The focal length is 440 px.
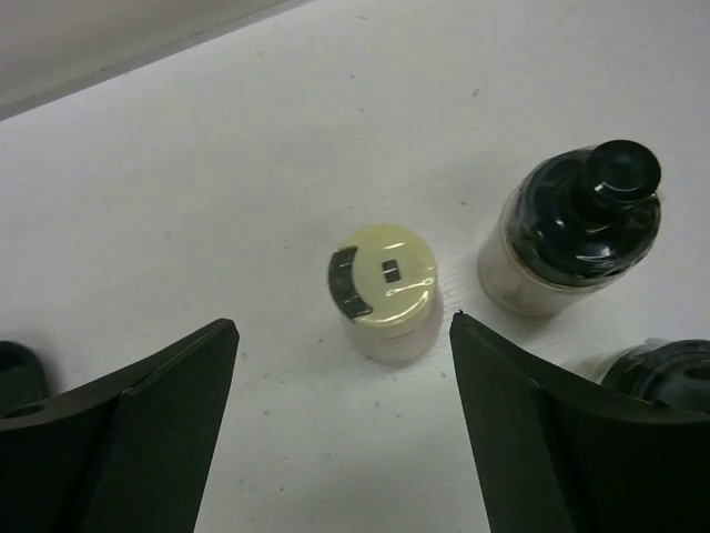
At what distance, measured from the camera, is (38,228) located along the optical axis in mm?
344

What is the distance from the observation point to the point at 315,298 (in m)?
0.299

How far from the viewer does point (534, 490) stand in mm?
81

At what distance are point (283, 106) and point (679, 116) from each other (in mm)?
288

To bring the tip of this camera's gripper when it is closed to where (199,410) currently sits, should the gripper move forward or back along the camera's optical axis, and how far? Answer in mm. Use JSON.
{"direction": "back", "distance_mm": 35}

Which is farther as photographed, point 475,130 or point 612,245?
point 475,130

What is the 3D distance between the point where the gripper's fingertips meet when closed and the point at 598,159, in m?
0.107

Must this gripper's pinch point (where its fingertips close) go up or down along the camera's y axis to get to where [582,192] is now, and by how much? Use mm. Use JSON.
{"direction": "up", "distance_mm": 48}

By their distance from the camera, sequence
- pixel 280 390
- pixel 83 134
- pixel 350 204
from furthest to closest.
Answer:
pixel 83 134 > pixel 350 204 > pixel 280 390

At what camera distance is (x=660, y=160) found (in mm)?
294

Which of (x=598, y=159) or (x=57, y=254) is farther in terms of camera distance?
(x=57, y=254)

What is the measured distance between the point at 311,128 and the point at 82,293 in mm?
212

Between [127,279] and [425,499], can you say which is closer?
[425,499]

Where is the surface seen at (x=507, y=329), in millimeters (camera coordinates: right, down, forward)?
(96, 37, 277)

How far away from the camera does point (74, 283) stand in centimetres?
32.6

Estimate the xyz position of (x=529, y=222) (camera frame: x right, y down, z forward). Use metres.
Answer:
(0.073, -0.020, 0.184)

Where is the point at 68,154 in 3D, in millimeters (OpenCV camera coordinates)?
(-241, -96, 360)

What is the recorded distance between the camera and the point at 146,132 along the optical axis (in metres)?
0.355

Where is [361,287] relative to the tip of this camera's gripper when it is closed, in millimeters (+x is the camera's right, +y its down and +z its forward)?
(7, -12, 38)

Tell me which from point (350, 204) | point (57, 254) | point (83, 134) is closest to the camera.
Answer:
point (350, 204)

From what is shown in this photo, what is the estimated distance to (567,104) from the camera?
0.313 m

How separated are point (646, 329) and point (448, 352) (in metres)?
0.122

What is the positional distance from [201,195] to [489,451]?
0.950 feet

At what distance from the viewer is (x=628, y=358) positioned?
17.4cm

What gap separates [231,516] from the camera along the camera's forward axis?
0.882 feet

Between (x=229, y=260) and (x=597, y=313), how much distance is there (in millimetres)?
250

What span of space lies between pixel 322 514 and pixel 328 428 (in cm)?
5.0
